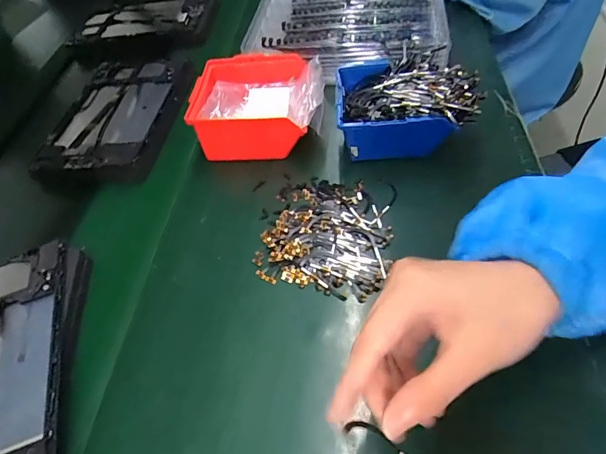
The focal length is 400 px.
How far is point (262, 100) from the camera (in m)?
0.461
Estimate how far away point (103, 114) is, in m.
0.543
